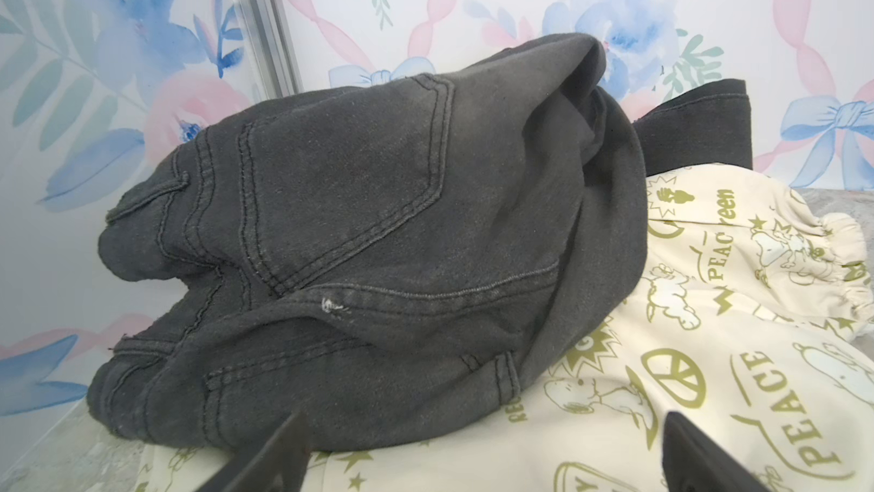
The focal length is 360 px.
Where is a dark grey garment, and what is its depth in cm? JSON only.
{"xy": [398, 235], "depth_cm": 18.6}
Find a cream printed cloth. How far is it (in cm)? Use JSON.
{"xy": [723, 344], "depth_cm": 17.7}
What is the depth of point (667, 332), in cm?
19.0
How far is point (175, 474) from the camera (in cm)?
16.4
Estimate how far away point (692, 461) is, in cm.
7.9
